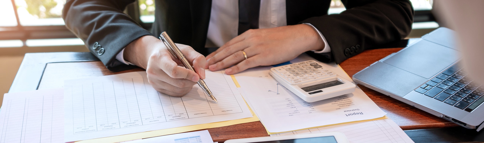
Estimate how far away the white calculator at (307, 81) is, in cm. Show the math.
Opposite edges: (269, 72), (355, 87)
Actual size ≈ 22.1 cm
Size in pixels = sqrt((355 - 269)^2 + (87 - 72)^2) = 87 px
Focal length ≈ 280 px
Depth = focal length * actual size / size in pixels = 280 * 22.1 / 87 = 71.1 cm
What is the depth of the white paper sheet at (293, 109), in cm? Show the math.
Opposite edges: (232, 76), (385, 114)
Actual size ≈ 35.8 cm
Size in pixels = sqrt((385 - 232)^2 + (114 - 76)^2) = 158 px
Depth = focal length * actual size / size in pixels = 280 * 35.8 / 158 = 63.4 cm
